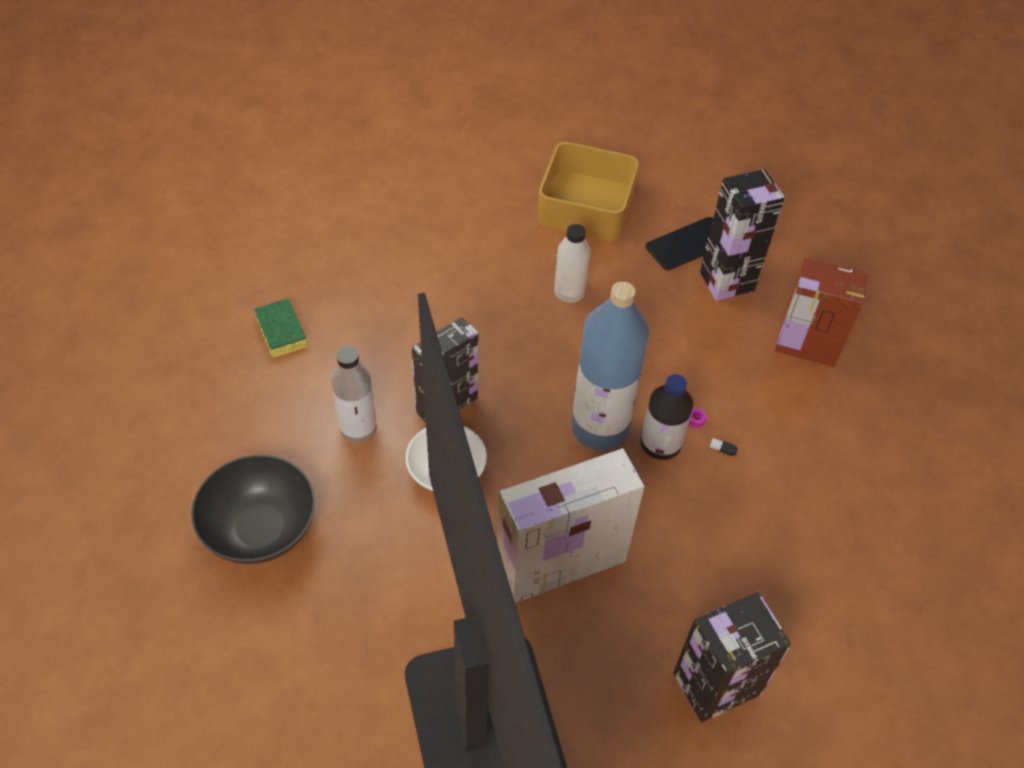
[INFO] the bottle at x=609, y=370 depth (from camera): 1.45 m
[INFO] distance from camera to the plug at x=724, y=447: 1.60 m
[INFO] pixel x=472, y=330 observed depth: 1.53 m
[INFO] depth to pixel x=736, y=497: 1.56 m
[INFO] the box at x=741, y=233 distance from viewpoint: 1.67 m
